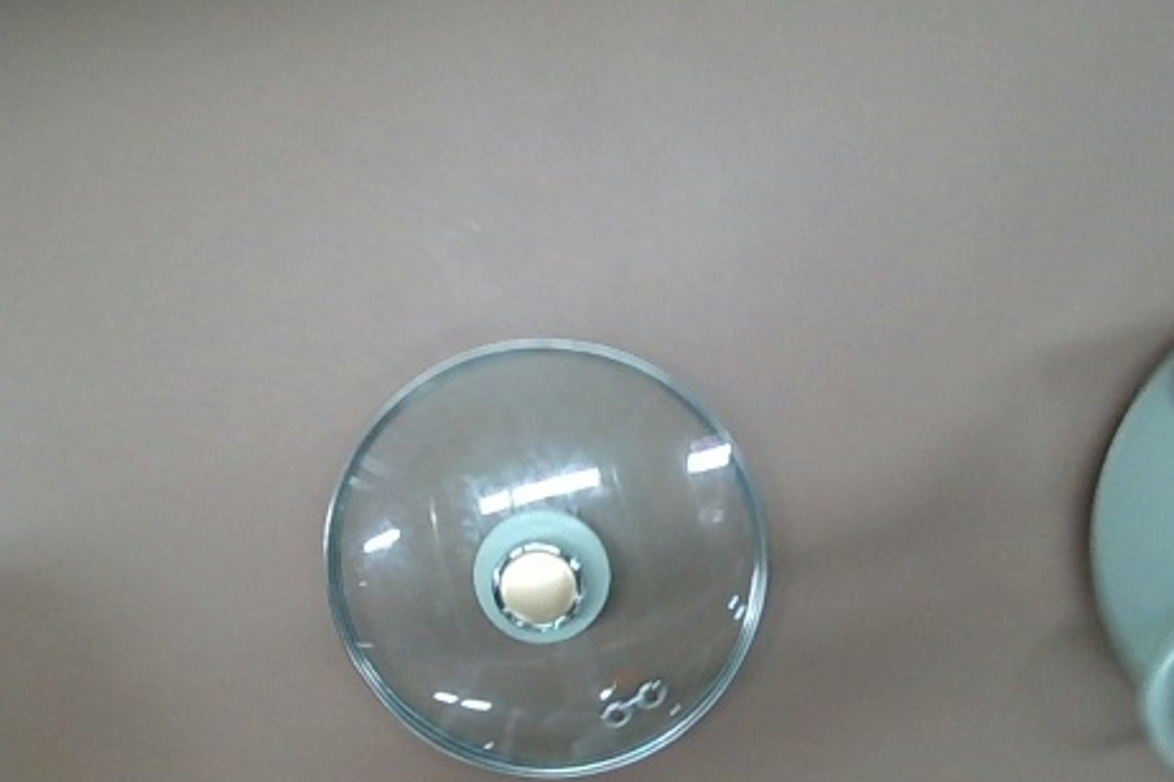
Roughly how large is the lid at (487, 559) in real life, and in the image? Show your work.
Physical span ≈ 23.6 cm
Edge pixels: (327, 559), (765, 559)
Apparent span = 765 - 327 = 438 px
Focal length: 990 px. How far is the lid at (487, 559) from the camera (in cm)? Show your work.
Distance = focal length × physical span / apparent span = 990 × 23.6 / 438 = 53.3 cm
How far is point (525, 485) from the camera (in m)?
0.53
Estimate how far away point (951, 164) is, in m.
0.49
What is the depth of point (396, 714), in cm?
54.5
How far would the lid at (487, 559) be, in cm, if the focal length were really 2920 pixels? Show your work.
Distance = focal length × physical span / apparent span = 2920 × 23.6 / 438 = 157.3 cm
